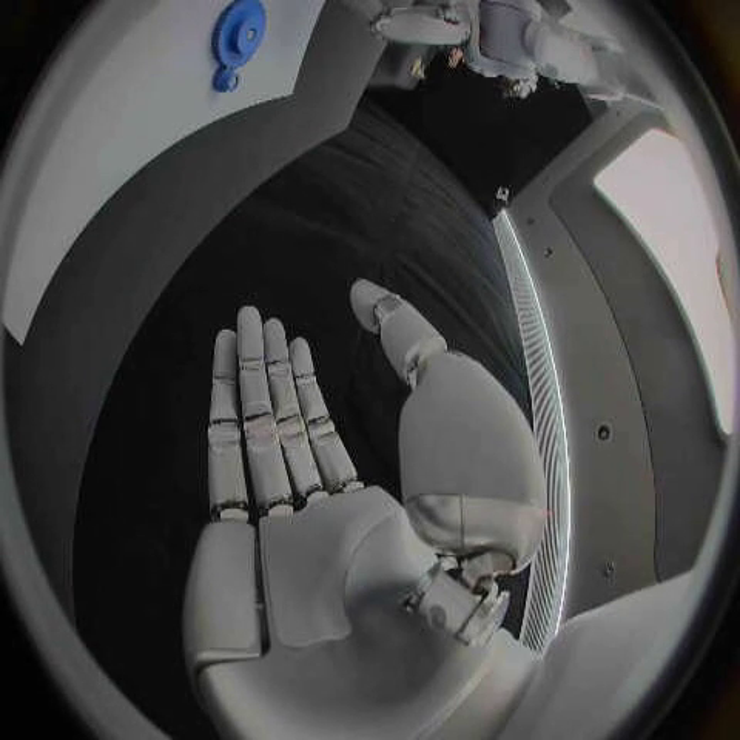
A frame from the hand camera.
Depth-wise, point 517,310 exceeds point 430,227 by 0.62 metres.
Between point 420,244 and point 489,201, the one more in the foreground is point 420,244.
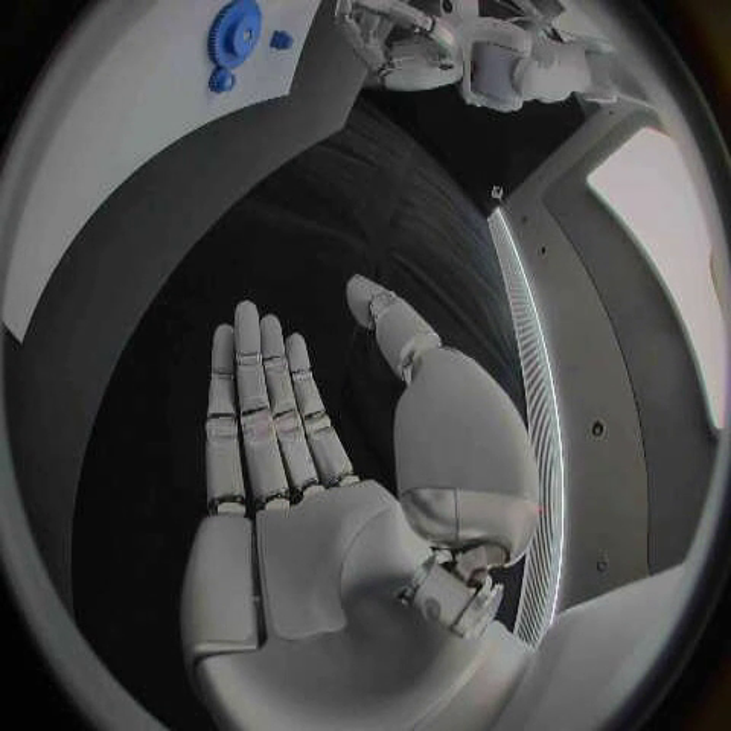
Depth-wise, point 518,253 exceeds point 381,175 by 0.98 metres.
Between point 346,346 and point 334,185, the one more in the foreground is point 346,346.
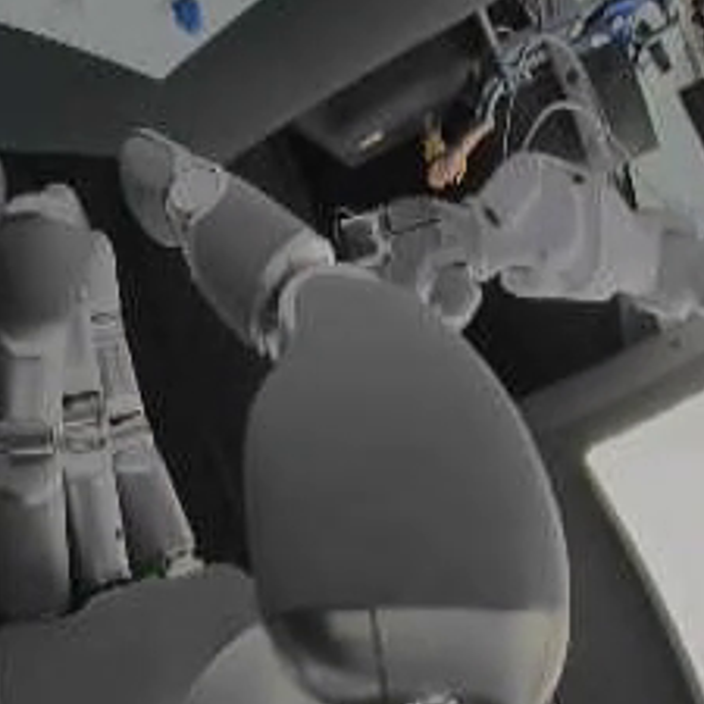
Depth-wise, point 549,42 exceeds point 136,23 by 0.93 metres.
